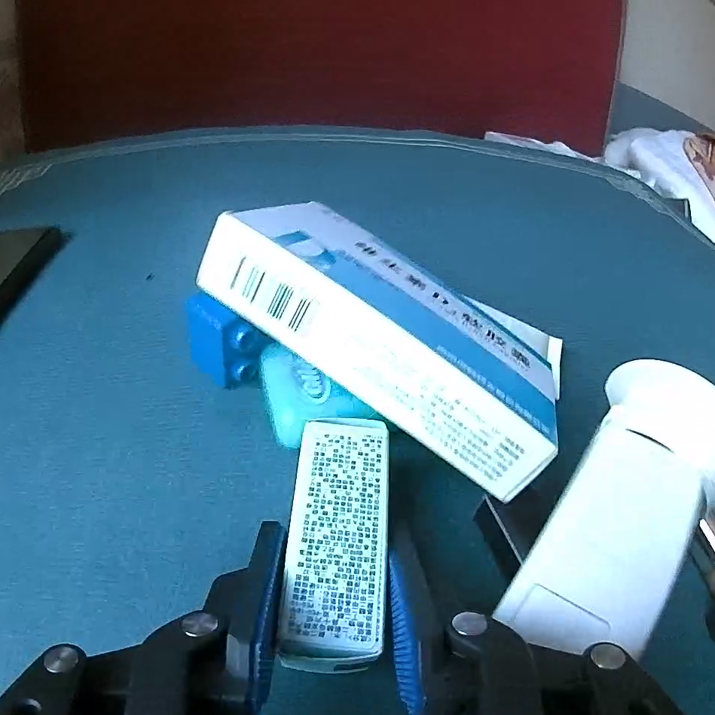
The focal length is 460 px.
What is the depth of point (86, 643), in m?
0.102
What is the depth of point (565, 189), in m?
0.346
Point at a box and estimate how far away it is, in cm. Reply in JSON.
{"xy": [308, 276], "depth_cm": 11.3}
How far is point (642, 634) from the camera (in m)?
0.081
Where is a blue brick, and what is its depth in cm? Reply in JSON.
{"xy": [224, 345], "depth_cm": 14.5}
